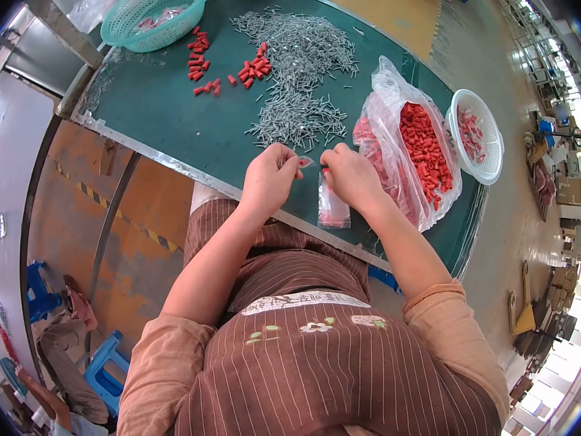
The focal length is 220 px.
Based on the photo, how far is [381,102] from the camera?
1.170ft

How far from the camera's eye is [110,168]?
0.840m

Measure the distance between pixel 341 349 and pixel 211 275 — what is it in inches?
7.31

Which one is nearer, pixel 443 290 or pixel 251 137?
pixel 443 290

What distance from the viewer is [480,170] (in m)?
0.496

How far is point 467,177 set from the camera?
1.660 ft

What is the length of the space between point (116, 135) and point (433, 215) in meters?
0.725

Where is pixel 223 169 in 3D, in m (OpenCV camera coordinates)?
(-0.124, -0.091, 0.399)

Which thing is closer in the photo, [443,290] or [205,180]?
[443,290]

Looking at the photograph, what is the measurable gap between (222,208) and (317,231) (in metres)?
0.191

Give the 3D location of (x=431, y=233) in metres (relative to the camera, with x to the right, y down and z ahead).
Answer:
(0.379, 0.041, 0.515)

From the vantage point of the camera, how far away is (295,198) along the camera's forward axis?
424 mm

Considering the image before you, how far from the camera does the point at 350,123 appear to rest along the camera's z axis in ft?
1.417

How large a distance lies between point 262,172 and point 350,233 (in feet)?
0.808

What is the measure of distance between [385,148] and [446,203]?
0.712ft

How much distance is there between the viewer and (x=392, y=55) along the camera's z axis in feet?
1.435

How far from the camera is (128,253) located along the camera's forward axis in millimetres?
1038

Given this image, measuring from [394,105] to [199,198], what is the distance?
0.435m

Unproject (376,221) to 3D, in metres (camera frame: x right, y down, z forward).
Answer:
(0.132, 0.005, 0.325)

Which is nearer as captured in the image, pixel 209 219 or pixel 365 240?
pixel 209 219

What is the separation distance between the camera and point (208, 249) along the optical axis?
28.3 cm
